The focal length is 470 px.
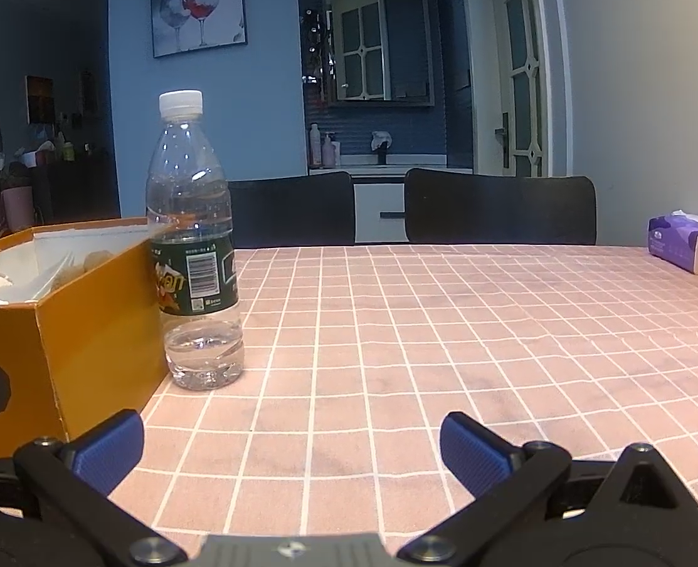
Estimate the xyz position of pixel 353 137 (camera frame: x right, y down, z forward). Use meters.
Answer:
(0.033, -0.778, 2.421)

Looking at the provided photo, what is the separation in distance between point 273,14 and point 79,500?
2063 millimetres

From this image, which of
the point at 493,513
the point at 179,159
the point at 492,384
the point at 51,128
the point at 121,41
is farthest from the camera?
the point at 51,128

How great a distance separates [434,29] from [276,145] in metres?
1.171

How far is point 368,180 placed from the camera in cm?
205.9

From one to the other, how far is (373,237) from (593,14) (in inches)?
55.09

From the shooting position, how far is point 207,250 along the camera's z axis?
308mm

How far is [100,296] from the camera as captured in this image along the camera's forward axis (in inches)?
9.45

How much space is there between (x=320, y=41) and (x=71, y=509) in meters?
2.544

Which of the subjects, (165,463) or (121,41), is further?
(121,41)

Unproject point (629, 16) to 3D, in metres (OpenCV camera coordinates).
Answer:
(0.648, -0.601, 0.791)

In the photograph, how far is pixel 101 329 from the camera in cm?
24.2

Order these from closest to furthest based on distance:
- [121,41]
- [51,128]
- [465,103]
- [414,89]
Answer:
1. [121,41]
2. [465,103]
3. [414,89]
4. [51,128]

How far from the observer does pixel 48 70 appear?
2.685 m

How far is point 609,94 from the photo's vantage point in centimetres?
96.3

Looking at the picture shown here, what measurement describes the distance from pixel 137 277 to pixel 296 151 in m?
1.737

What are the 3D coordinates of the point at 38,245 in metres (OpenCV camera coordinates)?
(-0.345, -0.046, 0.442)

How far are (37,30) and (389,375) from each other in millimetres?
3573

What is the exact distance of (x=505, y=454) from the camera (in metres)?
0.100

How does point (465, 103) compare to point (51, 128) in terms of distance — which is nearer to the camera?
point (465, 103)

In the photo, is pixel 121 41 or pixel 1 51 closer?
pixel 121 41

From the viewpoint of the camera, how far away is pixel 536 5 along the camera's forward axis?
45.81 inches

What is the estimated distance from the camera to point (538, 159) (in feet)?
5.300
